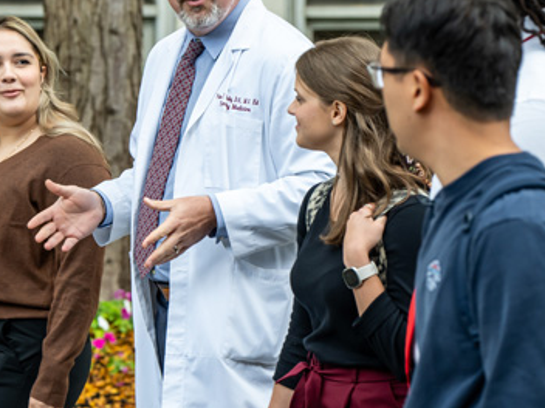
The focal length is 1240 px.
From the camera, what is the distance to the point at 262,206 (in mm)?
3558

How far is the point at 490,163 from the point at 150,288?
2.13 metres

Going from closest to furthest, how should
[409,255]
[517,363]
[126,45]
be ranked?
[517,363]
[409,255]
[126,45]

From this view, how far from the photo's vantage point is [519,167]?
6.33ft

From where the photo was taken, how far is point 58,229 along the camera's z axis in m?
3.65

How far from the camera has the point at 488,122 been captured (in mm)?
1972

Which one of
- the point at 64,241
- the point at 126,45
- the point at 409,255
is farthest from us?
the point at 126,45

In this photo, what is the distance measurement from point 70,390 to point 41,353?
0.62ft

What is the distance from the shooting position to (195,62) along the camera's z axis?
13.3ft

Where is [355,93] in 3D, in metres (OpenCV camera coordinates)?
(0.21, -0.28, 3.16)

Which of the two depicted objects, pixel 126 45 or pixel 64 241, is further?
pixel 126 45

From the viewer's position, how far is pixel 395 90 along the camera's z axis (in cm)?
201

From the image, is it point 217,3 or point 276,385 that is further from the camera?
point 217,3

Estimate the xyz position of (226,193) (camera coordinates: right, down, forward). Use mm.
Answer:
(-131, -29, 3541)

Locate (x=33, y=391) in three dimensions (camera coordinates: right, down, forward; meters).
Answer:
(-0.71, 0.56, 3.70)

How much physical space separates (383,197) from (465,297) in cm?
117

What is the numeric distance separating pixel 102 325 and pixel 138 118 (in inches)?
112

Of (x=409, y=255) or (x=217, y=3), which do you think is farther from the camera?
(x=217, y=3)

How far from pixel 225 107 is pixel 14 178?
705mm

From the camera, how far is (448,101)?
196cm

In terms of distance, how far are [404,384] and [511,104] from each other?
3.88 feet

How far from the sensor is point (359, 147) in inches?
124

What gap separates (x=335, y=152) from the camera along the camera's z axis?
3.24 metres
